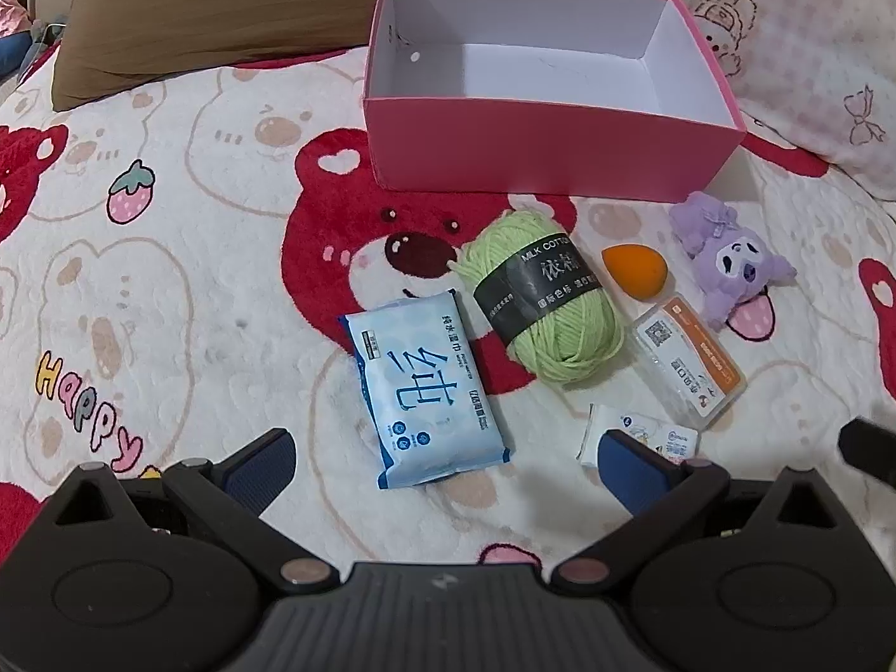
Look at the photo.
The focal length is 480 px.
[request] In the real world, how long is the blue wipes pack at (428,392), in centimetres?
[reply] 12.3 centimetres.
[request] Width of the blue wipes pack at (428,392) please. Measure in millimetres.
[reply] 75 millimetres.
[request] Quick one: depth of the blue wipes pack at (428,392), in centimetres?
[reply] 29.2 centimetres.
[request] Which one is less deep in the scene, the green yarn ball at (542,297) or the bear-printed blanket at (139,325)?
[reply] The green yarn ball.
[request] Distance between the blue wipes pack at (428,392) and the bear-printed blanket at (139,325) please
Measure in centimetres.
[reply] 24.4 centimetres.
